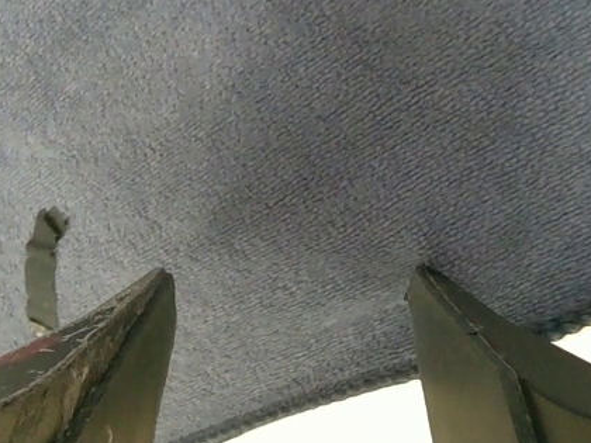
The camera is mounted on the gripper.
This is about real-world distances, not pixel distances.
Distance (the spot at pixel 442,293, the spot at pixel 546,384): 46 millimetres.
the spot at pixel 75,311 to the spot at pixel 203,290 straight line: 50 millimetres.
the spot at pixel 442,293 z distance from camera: 123 millimetres.
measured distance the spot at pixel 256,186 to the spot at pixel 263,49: 35 millimetres.
